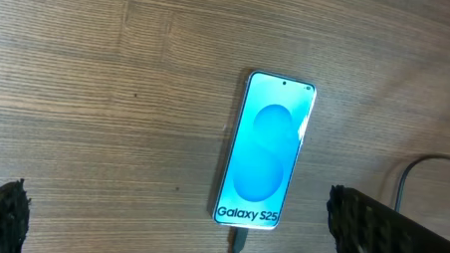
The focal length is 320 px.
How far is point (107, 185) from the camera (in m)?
0.27
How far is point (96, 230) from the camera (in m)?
0.28
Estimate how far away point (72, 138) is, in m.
0.26
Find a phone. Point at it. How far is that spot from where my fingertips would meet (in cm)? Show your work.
Where the fingertips would meet: at (181, 203), depth ≈ 9.5 cm
Phone: at (278, 102), depth ≈ 29.5 cm
Ahead = object depth - fingertip depth = 29.5 - 9.5 = 20.0 cm
Right of the fingertips ≈ 8.6 cm
Down from the fingertips ≈ -2.2 cm
Distance = √(ahead² + right² + down²) = √(20.0² + 8.6² + (-2.2)²) = 21.9 cm
